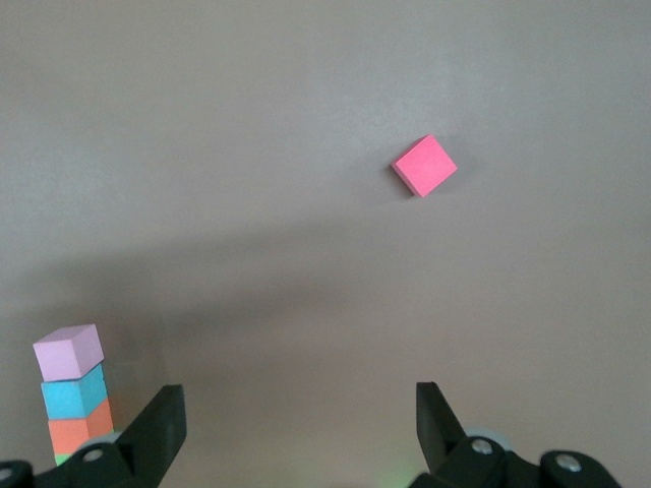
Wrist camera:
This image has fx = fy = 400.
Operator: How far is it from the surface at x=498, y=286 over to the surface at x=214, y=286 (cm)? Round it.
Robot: 44 cm.
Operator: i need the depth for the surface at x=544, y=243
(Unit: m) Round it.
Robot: 0.59 m.
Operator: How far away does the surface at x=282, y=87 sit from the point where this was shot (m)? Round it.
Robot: 0.56 m.
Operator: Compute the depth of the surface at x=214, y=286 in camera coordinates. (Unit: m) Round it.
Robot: 0.62 m.
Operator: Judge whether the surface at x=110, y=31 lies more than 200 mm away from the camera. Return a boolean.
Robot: True
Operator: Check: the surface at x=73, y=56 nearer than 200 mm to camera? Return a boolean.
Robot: False
